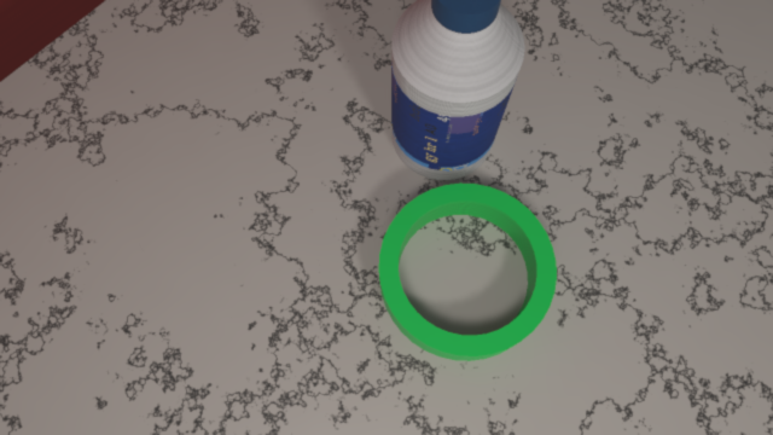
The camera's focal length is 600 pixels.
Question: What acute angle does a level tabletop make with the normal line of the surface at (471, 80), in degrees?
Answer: 36°.

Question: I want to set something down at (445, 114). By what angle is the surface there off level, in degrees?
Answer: 89°.

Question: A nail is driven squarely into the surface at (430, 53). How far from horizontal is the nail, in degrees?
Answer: 36°.

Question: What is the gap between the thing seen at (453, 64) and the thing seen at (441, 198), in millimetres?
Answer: 12 millimetres.

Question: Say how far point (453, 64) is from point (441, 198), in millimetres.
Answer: 92 millimetres.

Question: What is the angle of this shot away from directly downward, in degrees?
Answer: 19°.

